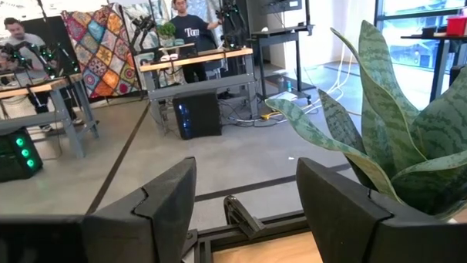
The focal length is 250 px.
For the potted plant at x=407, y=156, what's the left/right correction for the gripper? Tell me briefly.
11.1 cm right, more or less.
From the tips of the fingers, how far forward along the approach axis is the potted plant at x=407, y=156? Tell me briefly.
I'd say 5.3 cm.
